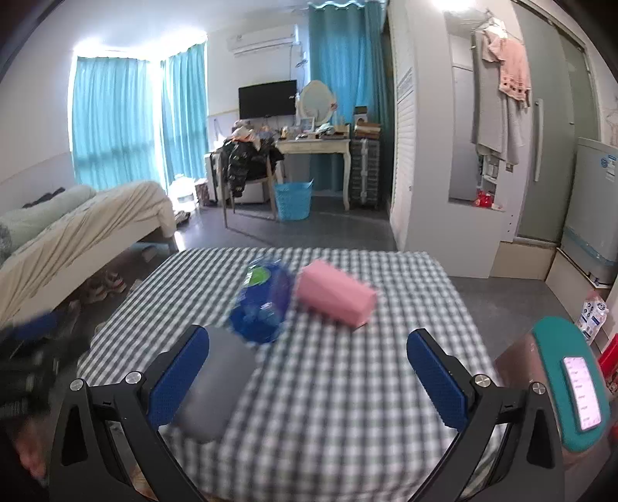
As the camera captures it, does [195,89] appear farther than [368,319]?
Yes

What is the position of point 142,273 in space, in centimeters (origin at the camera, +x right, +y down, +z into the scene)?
(-117.2, 10.2, 138.6)

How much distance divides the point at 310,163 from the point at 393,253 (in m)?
2.39

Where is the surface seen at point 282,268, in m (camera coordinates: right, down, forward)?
(-0.035, 0.013, 0.324)

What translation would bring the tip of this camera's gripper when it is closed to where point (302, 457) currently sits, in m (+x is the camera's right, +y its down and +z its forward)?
(-0.007, 0.137, 0.026)

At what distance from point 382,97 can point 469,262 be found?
1915mm

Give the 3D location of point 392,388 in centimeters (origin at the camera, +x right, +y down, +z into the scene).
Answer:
(8.9, 13.7, 21.6)

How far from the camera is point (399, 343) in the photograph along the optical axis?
0.886 ft

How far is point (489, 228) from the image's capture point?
1036mm

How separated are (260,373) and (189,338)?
0.18m

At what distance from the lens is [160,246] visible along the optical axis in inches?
69.10

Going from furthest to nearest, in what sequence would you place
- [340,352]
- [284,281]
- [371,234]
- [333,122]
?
[333,122]
[371,234]
[284,281]
[340,352]

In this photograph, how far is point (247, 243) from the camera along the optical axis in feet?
5.72

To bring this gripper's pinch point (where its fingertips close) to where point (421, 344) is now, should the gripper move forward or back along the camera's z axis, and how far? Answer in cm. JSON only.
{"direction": "back", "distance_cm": 4.1}

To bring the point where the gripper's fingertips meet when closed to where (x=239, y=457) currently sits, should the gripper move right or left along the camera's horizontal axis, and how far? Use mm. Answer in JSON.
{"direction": "left", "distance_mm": 63}

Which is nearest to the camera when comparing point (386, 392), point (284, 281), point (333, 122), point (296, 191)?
point (386, 392)

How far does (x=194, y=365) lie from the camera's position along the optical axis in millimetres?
86

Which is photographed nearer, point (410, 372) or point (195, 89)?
point (410, 372)

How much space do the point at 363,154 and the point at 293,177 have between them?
3.142 feet

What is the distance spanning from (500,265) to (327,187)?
2.02 metres

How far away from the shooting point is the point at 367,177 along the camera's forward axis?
215.5cm

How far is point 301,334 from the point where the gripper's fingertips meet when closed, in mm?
176

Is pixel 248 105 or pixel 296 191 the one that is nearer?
pixel 296 191

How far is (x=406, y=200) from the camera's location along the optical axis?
1.25m

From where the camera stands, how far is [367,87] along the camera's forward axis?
2.03 metres

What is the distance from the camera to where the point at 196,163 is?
2.99m

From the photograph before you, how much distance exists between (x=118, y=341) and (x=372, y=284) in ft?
1.38
